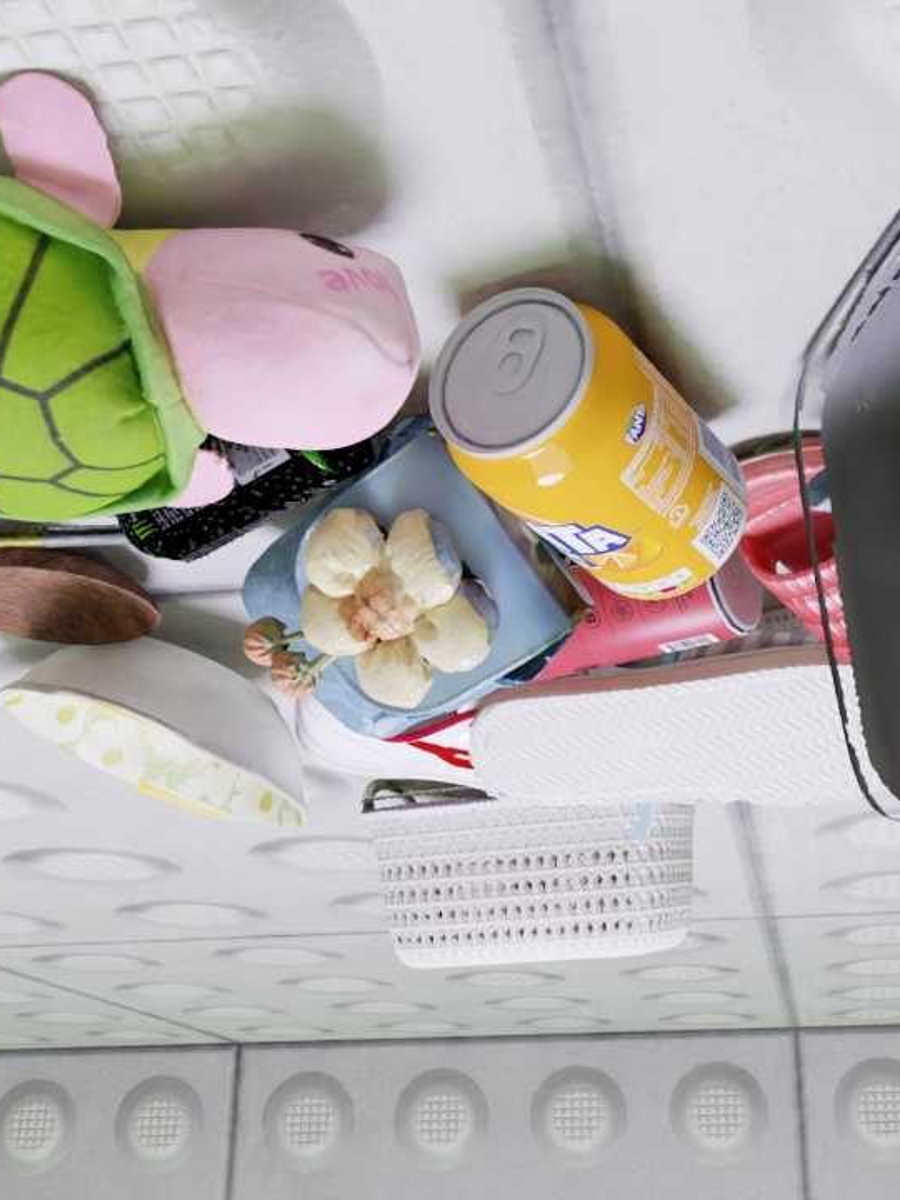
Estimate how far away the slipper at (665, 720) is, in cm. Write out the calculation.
Opposite edges: (470, 744), (841, 720)
True size across the view ~ 20.6 cm
Apparent size = sqrt((841 - 470)**2 + (744 - 720)**2) = 372 px
Focal length ~ 1530 px
Distance from the camera = focal length * true size / apparent size = 1530 * 20.6 / 372 = 84.7 cm
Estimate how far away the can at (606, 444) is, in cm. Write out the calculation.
Opposite edges: (462, 318), (716, 572)
True size across the view ~ 14.2 cm
Apparent size = sqrt((716 - 462)**2 + (572 - 318)**2) = 359 px
Distance from the camera = focal length * true size / apparent size = 1530 * 14.2 / 359 = 60.5 cm
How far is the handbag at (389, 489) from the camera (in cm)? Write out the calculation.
Opposite edges: (318, 499), (491, 692)
True size across the view ~ 11.5 cm
Apparent size = sqrt((491 - 318)**2 + (692 - 499)**2) = 259 px
Distance from the camera = focal length * true size / apparent size = 1530 * 11.5 / 259 = 67.9 cm
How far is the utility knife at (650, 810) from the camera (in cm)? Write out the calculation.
Opposite edges: (657, 657), (651, 838)
True size across the view ~ 10.6 cm
Apparent size = sqrt((657 - 651)**2 + (838 - 657)**2) = 181 px
Distance from the camera = focal length * true size / apparent size = 1530 * 10.6 / 181 = 89.6 cm
